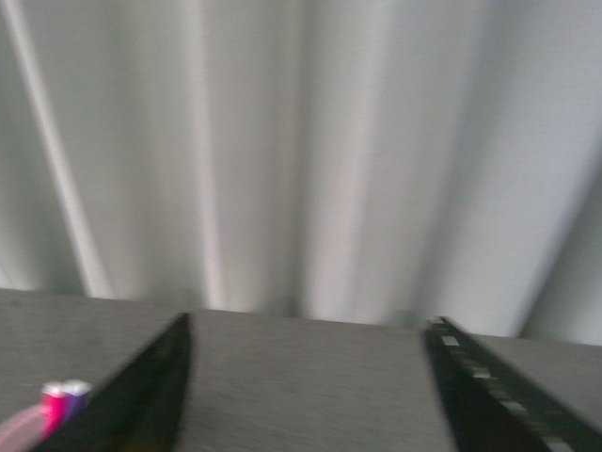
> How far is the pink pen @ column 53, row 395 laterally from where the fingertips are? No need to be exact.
0.17 metres left.
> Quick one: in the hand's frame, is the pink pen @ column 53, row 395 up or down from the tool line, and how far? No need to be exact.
0.18 metres down.
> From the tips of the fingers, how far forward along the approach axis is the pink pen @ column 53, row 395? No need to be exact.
About 0.11 metres.
